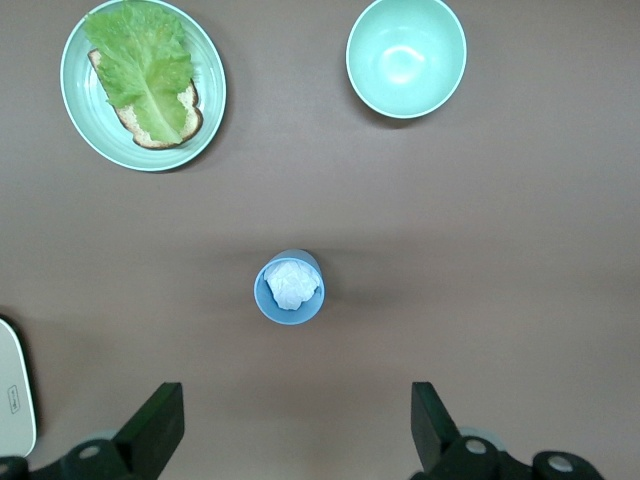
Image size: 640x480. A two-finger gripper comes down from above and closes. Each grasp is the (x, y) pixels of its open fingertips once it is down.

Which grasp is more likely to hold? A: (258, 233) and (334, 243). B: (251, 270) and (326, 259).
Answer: B

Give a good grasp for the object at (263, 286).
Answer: [[259, 266], [327, 285]]

